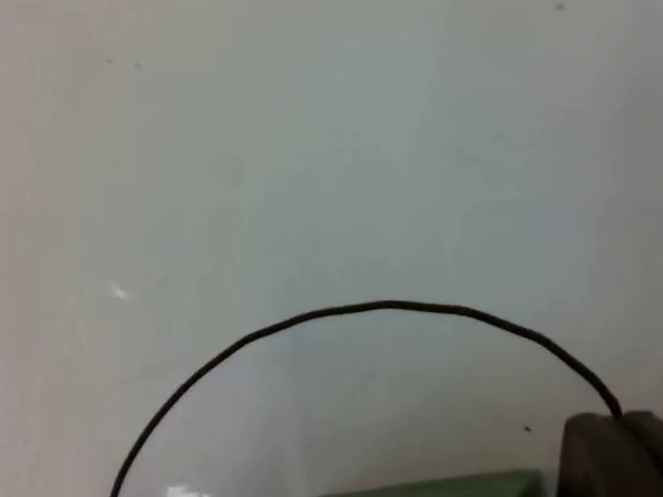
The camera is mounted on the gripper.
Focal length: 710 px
How far off is the surface at 494,397 from whoever took this picture? Give it in centimeters. No need to be exact. Reply in plain English.
That's 15 cm.
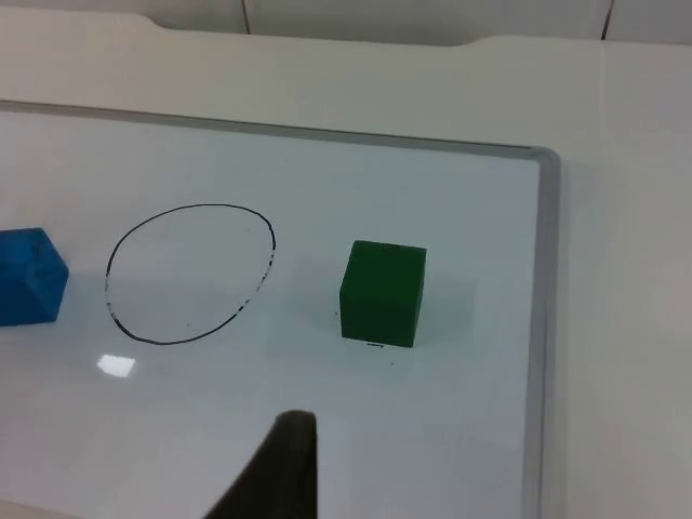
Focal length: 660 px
How far off is the surface at 239,185 from whoever took this picture? Give it in centimeters. No need to be exact. Reply in plain English.
That's 56 cm.
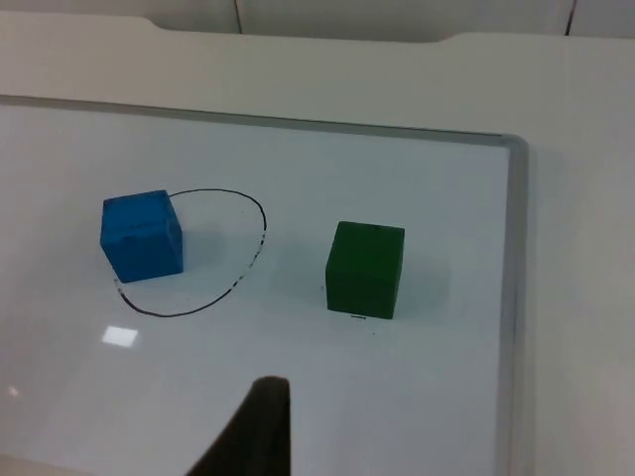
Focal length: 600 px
How far off is the surface at 586,207 from whoever took this picture? Give it in centimeters. No need to be exact. Reply in plain English.
That's 50 cm.
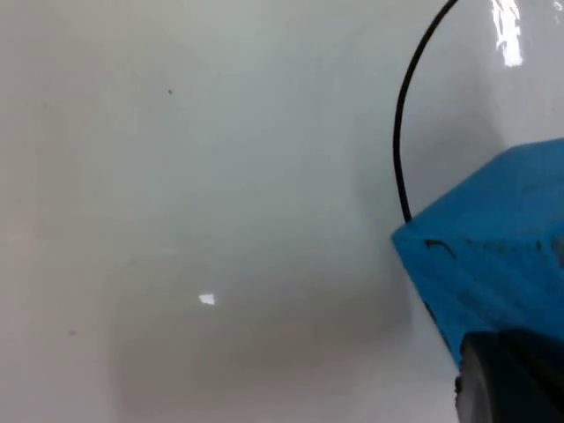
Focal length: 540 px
How far off is the surface at 263,115 from whoever took this picture? Give it in centimeters. No need to be exact. Reply in plain English.
That's 14 cm.
